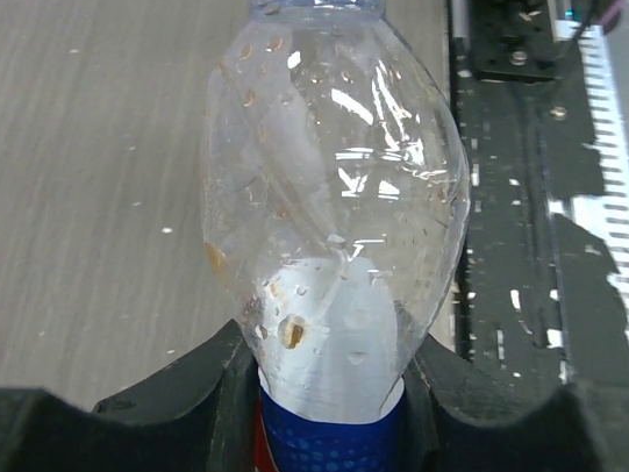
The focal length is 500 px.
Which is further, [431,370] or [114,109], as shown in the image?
[114,109]

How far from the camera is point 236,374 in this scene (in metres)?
0.092

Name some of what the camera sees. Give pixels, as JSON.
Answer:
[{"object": "clear blue-labelled bottle", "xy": [338, 213]}]

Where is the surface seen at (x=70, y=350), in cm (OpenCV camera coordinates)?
(-14.5, 6.8, 30.1)

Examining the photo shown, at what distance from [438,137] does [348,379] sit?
0.150 ft

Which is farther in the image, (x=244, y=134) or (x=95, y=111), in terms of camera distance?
(x=95, y=111)

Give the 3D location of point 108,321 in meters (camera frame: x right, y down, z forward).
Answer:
(-0.125, 0.052, 0.309)

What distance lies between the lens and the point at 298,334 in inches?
3.39

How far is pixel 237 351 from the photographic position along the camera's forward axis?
10.1cm

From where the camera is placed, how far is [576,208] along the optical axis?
350 millimetres

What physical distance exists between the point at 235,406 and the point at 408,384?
0.104 ft

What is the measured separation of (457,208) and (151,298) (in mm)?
261

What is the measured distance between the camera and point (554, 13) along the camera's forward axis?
42.5 centimetres

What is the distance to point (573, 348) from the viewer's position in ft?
1.012

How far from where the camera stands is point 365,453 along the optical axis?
93 millimetres

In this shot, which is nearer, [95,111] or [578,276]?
[578,276]

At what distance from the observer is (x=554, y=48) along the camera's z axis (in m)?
0.404

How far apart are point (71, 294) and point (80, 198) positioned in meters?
0.068
